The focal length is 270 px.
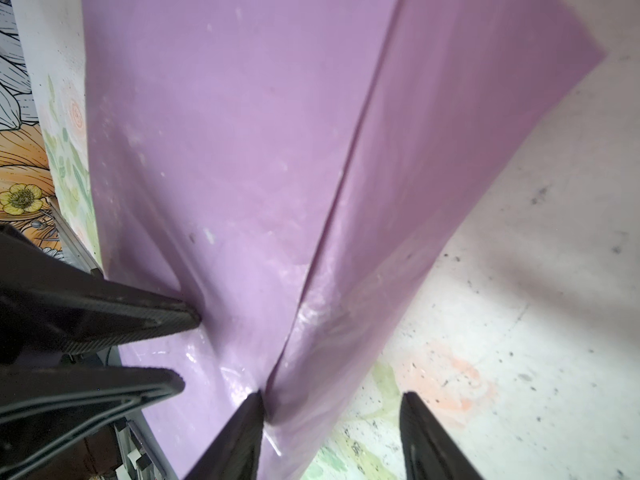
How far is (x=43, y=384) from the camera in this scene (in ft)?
0.255

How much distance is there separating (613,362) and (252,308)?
126 millimetres

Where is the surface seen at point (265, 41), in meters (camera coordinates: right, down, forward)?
(-0.011, -0.036, 0.055)

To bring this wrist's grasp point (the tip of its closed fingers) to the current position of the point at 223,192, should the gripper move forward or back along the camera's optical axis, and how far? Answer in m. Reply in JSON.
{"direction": "back", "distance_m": 0.019}

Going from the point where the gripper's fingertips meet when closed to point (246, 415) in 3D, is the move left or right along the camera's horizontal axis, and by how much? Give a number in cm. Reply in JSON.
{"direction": "left", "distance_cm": 2.5}

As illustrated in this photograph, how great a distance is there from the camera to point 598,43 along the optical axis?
0.252ft

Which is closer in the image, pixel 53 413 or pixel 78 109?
pixel 53 413

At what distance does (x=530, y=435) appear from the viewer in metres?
0.110

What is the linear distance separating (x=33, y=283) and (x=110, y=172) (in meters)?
0.048

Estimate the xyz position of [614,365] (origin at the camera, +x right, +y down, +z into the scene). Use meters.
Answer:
(0.105, 0.042, 0.088)

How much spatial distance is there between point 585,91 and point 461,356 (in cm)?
10.4

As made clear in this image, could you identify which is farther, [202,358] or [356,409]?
[356,409]

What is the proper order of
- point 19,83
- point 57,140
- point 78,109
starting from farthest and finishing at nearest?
point 19,83 > point 57,140 > point 78,109

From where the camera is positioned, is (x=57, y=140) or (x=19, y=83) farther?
(x=19, y=83)

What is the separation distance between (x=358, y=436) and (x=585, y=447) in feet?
0.410

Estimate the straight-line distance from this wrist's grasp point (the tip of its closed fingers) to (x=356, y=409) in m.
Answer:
0.099

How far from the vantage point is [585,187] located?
0.276 feet

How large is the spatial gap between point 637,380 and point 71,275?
200 millimetres

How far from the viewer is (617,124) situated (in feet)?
0.254

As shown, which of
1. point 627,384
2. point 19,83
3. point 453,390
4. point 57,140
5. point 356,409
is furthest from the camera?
point 19,83

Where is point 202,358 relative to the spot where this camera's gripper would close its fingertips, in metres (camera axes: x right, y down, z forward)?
(-0.053, -0.008, 0.023)

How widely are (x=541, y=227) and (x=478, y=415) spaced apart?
0.089 meters

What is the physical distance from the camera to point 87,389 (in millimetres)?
81

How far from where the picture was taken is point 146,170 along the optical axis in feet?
0.314

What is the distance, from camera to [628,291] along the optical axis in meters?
0.082

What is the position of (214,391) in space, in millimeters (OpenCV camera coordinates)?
(-44, 60, 112)

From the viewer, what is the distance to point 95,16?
0.299 feet
